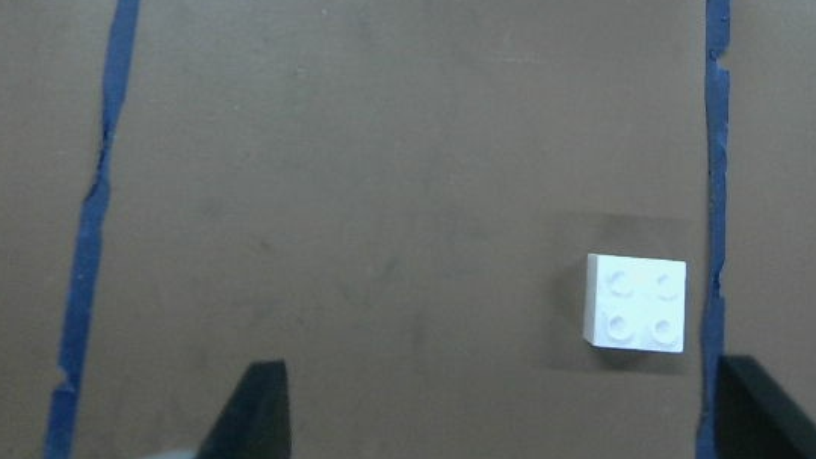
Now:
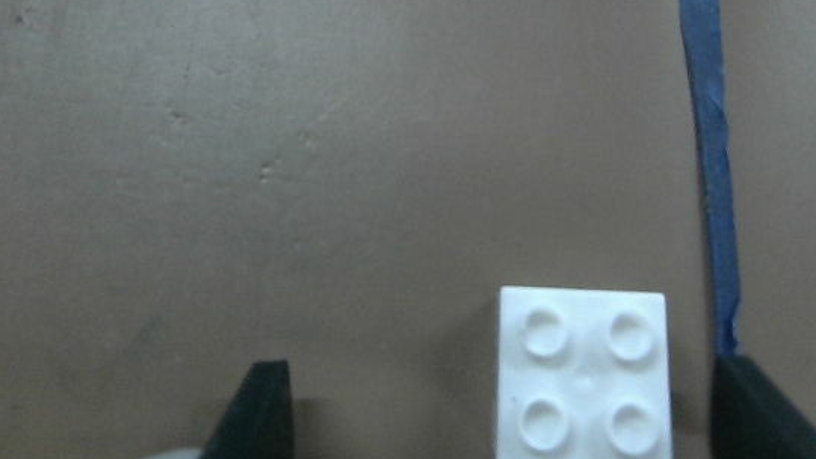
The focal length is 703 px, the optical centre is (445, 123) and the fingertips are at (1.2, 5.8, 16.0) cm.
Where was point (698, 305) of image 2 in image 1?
[701, 265]
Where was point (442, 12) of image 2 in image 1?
[560, 77]
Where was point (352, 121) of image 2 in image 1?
[506, 147]
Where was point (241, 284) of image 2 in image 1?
[442, 243]
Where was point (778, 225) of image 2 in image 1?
[751, 222]
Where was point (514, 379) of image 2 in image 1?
[604, 304]
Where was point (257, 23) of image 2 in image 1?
[445, 80]
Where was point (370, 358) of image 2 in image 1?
[515, 287]
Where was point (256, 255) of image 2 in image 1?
[450, 227]
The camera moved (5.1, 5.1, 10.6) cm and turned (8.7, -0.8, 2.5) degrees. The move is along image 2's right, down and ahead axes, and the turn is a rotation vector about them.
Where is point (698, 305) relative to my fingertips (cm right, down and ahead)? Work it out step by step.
In image 1: (701, 265)
Lens distortion: small
With the camera's turn undone = (701, 265) rotated by (-8.7, 0.8, -2.5) degrees = (732, 369)
Shift in y = 369 - 305 = 64 px
Pixels from centre = 369 - 123 = 246 px
Depth = (focal length × move down - pixels from centre × move ahead) / shift = (703 × 5.1 - 246 × 10.6) / 64 = (3585.3 - 2607.6) / 64 = 977.7 / 64 = 15.3 cm
Right of the camera = (x - centre x) × depth / focal length = (698 - 445) × 15.3 / 703 = 5.5 cm
Down from the camera = (y - centre y) × depth / focal length = (305 - 123) × 15.3 / 703 = 4.0 cm
From the fingertips = (right, down, depth) - fingertips = (5.5, 4.0, 15.3) - (1.2, 5.8, 16.0) = (4.3, -1.8, -0.7) cm
Between the fingers? maybe
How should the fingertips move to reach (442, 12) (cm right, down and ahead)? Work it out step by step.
In image 1: (560, 77)
Lens distortion: small
With the camera's turn undone = (560, 77) rotated by (-8.7, 0.8, -2.5) degrees = (570, 179)
Shift in y = 179 - 12 = 167 px
Pixels from centre = 179 - 123 = 56 px
Depth = (focal length × move down - pixels from centre × move ahead) / shift = (703 × 5.1 - 56 × 10.6) / 167 = (3585.3 - 593.6) / 167 = 2991.7 / 167 = 17.9 cm
Right of the camera = (x - centre x) × depth / focal length = (442 - 445) × 17.9 / 703 = -0.1 cm
Down from the camera = (y - centre y) × depth / focal length = (12 - 123) × 17.9 / 703 = -2.8 cm
From the fingertips = (right, down, depth) - fingertips = (-0.1, -2.8, 17.9) - (1.2, 5.8, 16.0) = (-1.3, -8.6, 1.9) cm
Between the fingers? no
